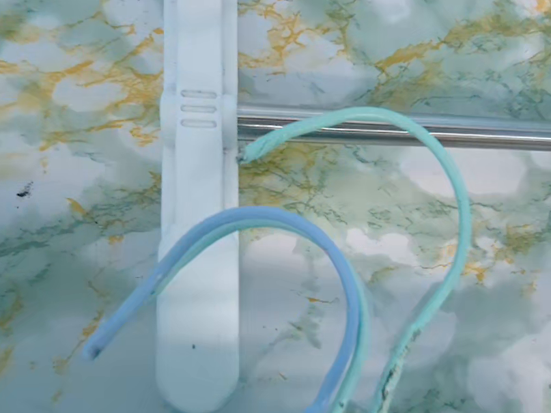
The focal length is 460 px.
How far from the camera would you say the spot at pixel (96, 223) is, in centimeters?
23 centimeters
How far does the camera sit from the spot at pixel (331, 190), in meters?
0.25 meters
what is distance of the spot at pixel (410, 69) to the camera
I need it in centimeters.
27 centimeters
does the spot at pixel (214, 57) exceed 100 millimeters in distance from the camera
Yes
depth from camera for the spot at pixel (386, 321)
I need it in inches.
10 inches
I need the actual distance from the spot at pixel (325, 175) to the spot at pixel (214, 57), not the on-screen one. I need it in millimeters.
83 millimeters
